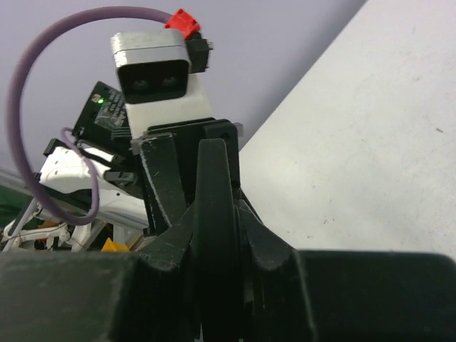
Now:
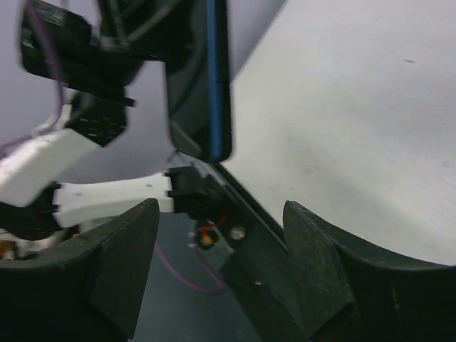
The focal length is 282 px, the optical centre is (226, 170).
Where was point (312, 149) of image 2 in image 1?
[332, 200]
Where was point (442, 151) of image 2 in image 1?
out of view
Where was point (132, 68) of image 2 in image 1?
moved
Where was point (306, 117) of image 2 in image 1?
[331, 168]
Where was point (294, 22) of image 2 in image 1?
[333, 69]
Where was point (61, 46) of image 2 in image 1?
moved
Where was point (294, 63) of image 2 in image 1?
[327, 111]
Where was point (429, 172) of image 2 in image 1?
[443, 248]
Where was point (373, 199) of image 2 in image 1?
hidden
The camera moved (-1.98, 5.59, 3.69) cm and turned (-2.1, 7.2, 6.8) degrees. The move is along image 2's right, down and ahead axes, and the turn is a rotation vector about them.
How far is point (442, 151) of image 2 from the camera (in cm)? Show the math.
Same point in image 1: out of view, so can't triangulate
Depth by eye ≈ 36.8 cm
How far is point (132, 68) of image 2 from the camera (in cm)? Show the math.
Same point in image 1: it moved, so can't triangulate
Depth by eye ≈ 30.0 cm
